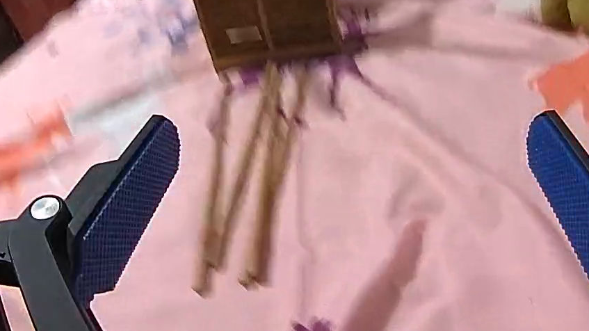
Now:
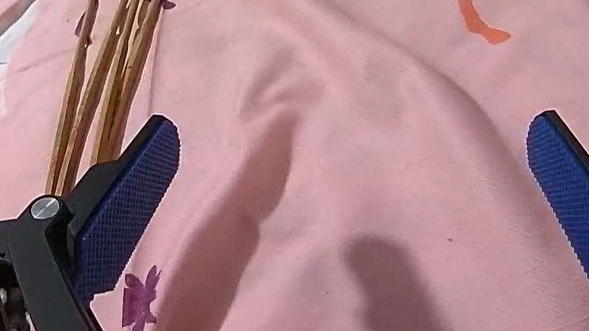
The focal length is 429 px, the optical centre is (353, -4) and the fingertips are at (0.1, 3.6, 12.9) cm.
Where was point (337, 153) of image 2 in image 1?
[456, 245]
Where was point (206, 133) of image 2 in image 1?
[354, 227]
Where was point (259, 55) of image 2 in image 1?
[392, 175]
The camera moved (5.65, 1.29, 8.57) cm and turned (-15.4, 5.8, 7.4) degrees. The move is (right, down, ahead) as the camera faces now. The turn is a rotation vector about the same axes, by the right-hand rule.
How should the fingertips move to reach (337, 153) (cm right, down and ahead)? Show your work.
In image 1: (456, 245)
Lens distortion: too large to triangulate
Depth by eye ≈ 16.0 cm
Right of the camera ≈ -0.6 cm
Down from the camera ≈ 6.1 cm
From the fingertips = (right, down, depth) - fingertips = (-0.6, 6.1, 16.0) - (0.1, 3.6, 12.9) = (-0.7, 2.5, 3.1) cm
Is that point where the fingertips would close? no
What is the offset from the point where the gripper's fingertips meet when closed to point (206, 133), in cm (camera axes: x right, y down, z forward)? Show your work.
In image 1: (354, 227)
Lens distortion: too large to triangulate
Depth by eye ≈ 18.1 cm
Right of the camera ≈ -6.7 cm
Down from the camera ≈ 6.3 cm
From the fingertips = (right, down, depth) - fingertips = (-6.7, 6.3, 18.1) - (0.1, 3.6, 12.9) = (-6.8, 2.7, 5.2) cm
Is that point where the fingertips would close? no
